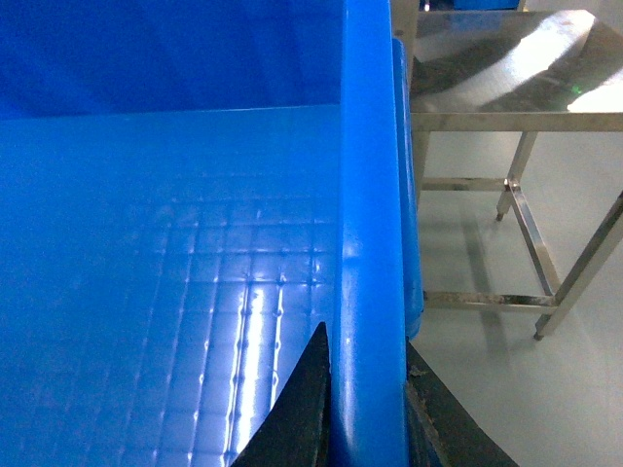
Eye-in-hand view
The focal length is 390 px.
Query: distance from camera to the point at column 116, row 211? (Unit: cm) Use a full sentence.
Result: Seen from the camera, the point at column 116, row 211 lies at a depth of 29.7 cm.
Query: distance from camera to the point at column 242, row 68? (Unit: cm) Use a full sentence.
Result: Seen from the camera, the point at column 242, row 68 lies at a depth of 29.3 cm.
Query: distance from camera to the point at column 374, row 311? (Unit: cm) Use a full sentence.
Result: Seen from the camera, the point at column 374, row 311 lies at a depth of 8.6 cm.
